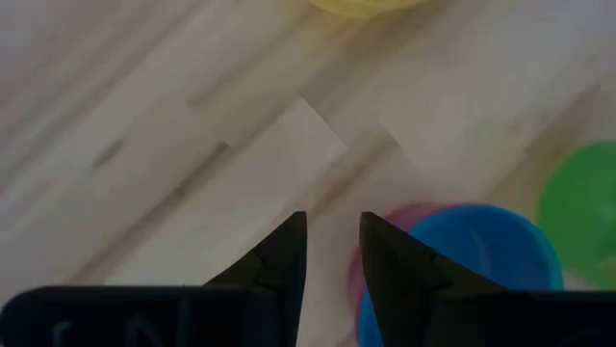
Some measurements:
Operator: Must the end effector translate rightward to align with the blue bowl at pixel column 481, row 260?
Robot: Yep.
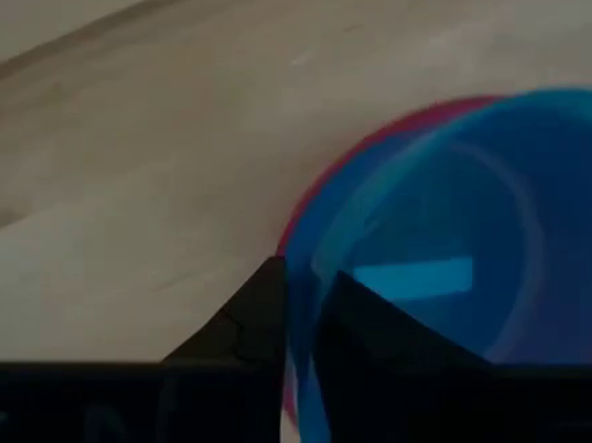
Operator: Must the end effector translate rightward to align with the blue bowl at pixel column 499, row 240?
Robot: Yep.
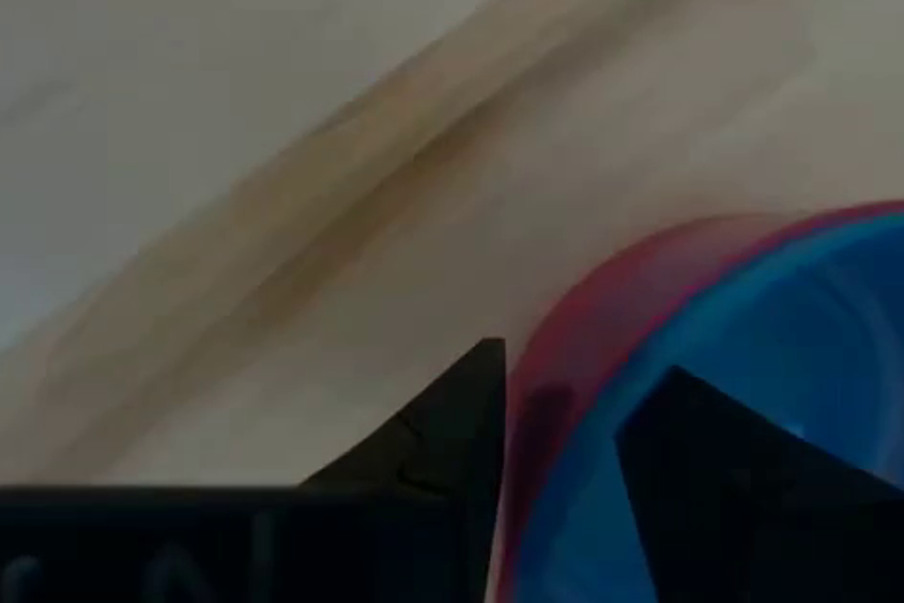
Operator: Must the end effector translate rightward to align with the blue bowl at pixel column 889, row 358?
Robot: Yep.
